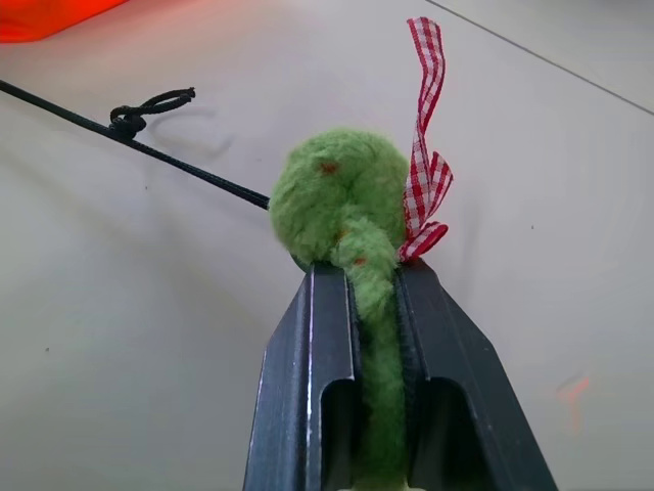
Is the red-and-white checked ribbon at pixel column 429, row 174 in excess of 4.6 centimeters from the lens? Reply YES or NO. YES
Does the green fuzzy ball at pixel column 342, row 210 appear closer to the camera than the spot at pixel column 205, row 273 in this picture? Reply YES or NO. YES
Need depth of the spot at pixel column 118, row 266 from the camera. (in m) 0.12 meters
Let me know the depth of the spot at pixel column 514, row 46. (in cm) 24 centimeters
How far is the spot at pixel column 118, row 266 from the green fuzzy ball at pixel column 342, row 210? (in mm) 79 millimeters
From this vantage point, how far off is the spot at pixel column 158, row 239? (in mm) 130 millimeters
